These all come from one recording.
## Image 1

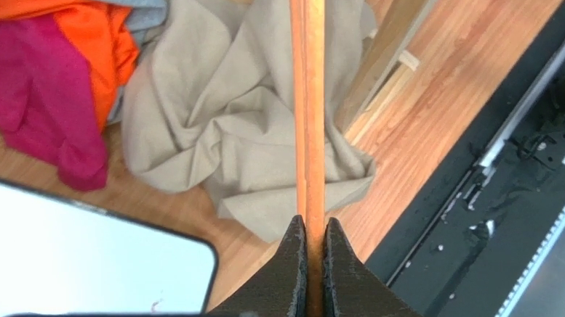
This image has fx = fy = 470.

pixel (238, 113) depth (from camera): 48.0 cm
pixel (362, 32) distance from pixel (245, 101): 15.9 cm
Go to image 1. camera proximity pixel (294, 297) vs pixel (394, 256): Pixel (294, 297)
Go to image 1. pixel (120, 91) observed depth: 49.3 cm
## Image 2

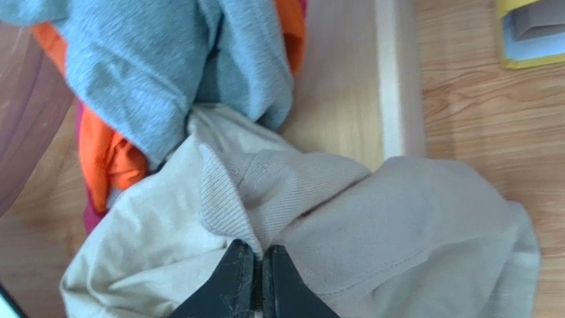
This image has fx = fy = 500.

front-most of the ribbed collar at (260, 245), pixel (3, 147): The ribbed collar at (260, 245)
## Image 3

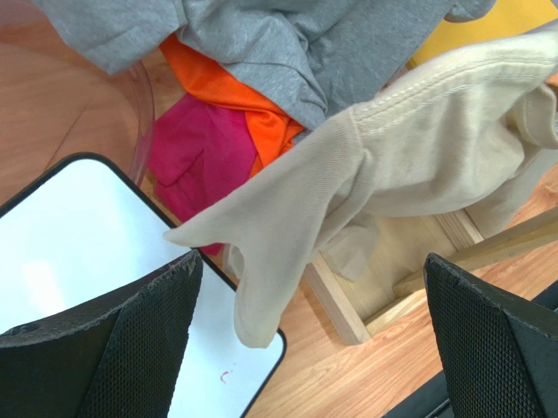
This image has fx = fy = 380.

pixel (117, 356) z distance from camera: 9.0 cm
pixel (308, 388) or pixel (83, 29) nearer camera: Pixel (83, 29)
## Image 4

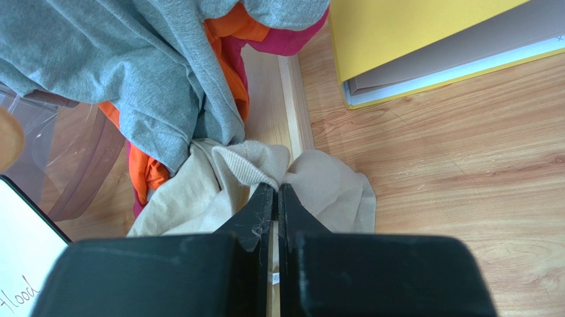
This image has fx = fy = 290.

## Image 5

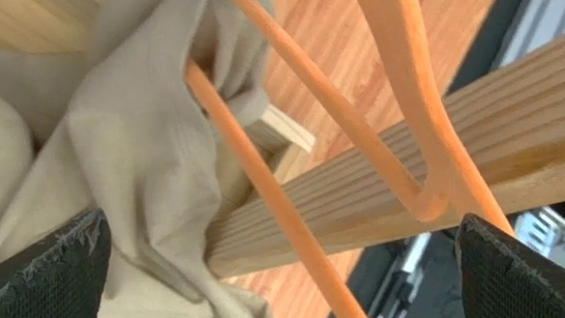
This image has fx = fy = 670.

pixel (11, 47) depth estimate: 51.0 cm
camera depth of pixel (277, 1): 61.2 cm
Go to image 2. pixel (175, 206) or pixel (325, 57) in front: Pixel (175, 206)
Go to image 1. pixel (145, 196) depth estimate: 53.2 cm
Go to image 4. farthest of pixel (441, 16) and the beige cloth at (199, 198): The beige cloth at (199, 198)
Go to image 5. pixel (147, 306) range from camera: 42.0 cm
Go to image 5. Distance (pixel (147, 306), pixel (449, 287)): 29.6 cm
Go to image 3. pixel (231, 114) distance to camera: 44.9 cm
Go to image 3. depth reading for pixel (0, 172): 48.9 cm
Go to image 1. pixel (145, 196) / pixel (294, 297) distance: 47.2 cm
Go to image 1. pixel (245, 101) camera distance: 49.1 cm
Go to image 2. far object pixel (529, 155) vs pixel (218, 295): Pixel (529, 155)
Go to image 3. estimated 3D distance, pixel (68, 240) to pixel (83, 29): 19.8 cm
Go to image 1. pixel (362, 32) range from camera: 53.1 cm
